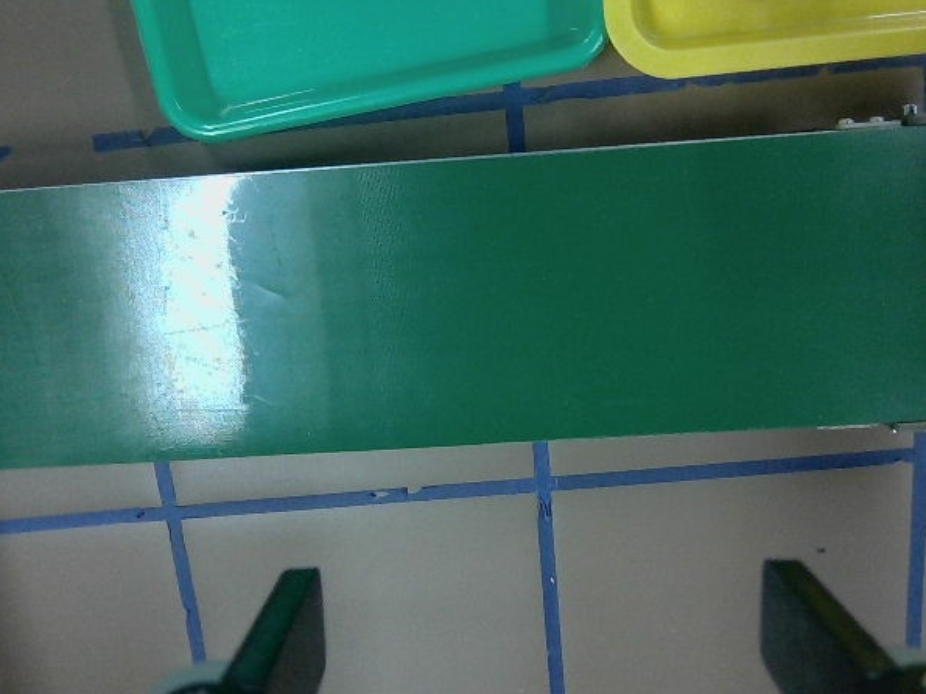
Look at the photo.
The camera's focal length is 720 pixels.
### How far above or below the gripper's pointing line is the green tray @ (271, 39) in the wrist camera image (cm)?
up 18.8 centimeters

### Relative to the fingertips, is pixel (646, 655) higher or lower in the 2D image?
lower

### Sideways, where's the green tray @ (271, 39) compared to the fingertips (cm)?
left 13.3 centimeters

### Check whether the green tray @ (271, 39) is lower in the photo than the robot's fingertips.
no

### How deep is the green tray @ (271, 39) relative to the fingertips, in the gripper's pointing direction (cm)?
roughly 27.2 centimeters

